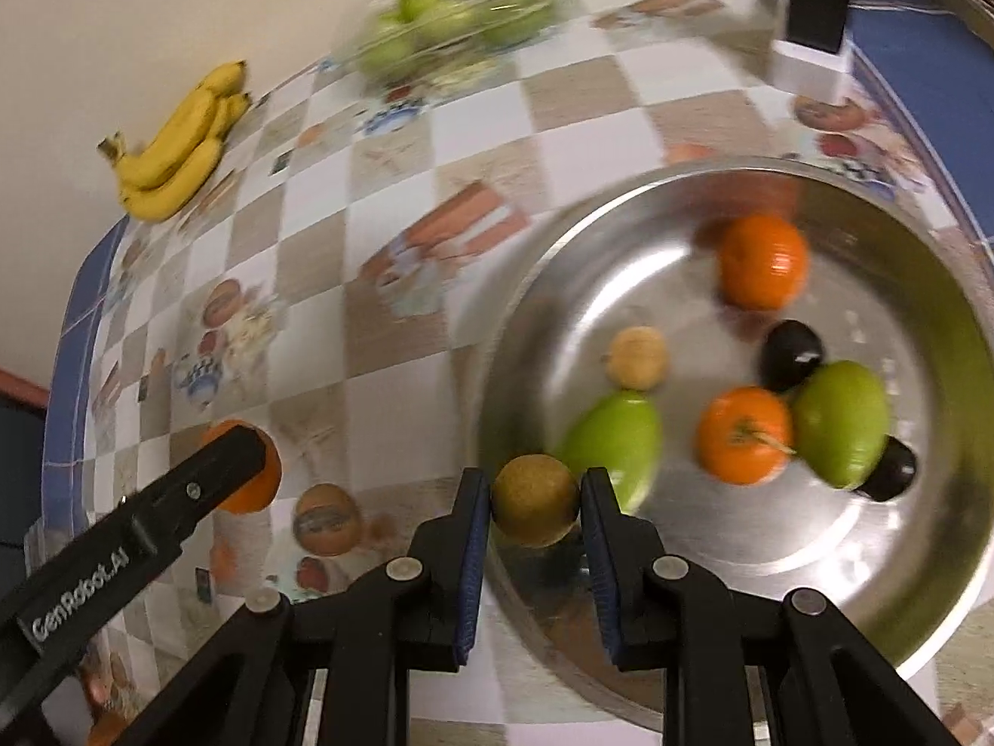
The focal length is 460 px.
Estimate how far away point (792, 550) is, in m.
0.157
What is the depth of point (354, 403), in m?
0.239
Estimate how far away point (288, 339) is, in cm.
26.8
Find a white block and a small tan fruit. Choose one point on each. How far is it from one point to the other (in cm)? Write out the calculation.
White block: pixel (810, 74), depth ≈ 19.4 cm
Small tan fruit: pixel (636, 358), depth ≈ 17.9 cm
Difference in the image plane ≈ 20.7 cm
Depth difference = 19.4 − 17.9 = 1.5 cm
Distance = √(difference in the image plane² + depth difference²) = √(20.7² + 1.5²) = 20.8 cm
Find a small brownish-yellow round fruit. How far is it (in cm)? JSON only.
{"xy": [534, 498], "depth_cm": 12.0}
